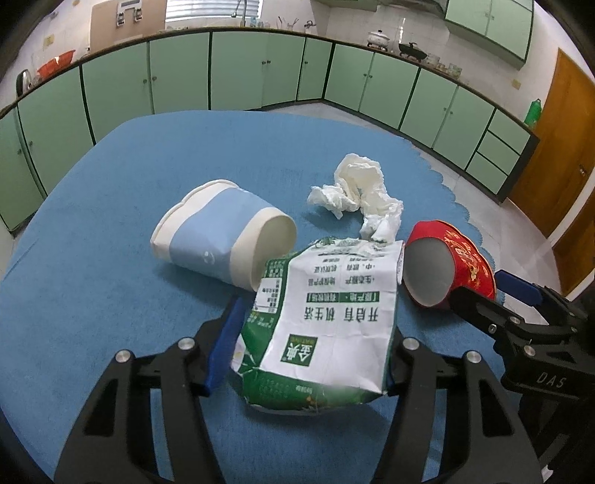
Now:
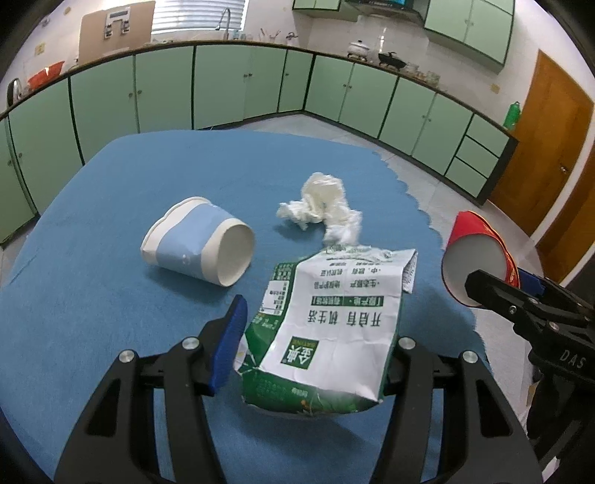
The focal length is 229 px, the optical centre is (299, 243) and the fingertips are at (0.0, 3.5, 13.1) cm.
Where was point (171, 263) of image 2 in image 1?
[188, 259]
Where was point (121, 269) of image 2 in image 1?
[127, 263]
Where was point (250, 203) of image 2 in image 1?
[273, 187]
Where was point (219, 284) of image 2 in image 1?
[248, 287]
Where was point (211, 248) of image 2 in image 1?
[245, 244]
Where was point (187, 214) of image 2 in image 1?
[211, 200]
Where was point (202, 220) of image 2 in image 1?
[230, 208]
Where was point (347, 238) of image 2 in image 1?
[384, 230]
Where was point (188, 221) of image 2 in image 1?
[212, 209]
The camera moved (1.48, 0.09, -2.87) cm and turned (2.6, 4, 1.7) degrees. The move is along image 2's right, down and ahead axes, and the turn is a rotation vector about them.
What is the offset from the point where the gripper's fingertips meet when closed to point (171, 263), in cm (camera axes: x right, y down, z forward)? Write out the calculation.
Match in image 1: (188, 259)
Lens distortion: too large to triangulate
Estimated depth ≈ 14.9 cm
Right of the camera ≈ -9.5 cm
Down from the camera ≈ 1.4 cm
From the fingertips = (right, down, depth) - fingertips = (-9.5, 1.4, 14.9) - (0.0, 3.5, 13.1) = (-9.5, -2.1, 1.8) cm
Between the fingers? no
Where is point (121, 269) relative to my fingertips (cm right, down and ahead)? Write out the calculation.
Match in image 1: (127, 263)
Lens distortion: too large to triangulate
Estimated depth ≈ 16.0 cm
Right of the camera ≈ -16.3 cm
Down from the camera ≈ 2.4 cm
From the fingertips = (right, down, depth) - fingertips = (-16.3, 2.4, 16.0) - (0.0, 3.5, 13.1) = (-16.3, -1.1, 2.9) cm
Between the fingers? no
